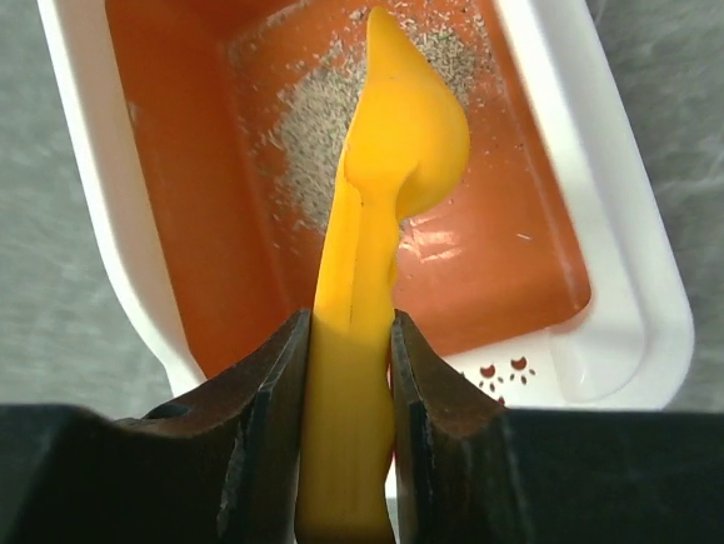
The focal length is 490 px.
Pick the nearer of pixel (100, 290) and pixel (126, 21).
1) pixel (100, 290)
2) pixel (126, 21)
2
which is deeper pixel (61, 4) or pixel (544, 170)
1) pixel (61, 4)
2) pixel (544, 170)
2
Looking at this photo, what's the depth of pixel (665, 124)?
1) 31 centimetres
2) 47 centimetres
1
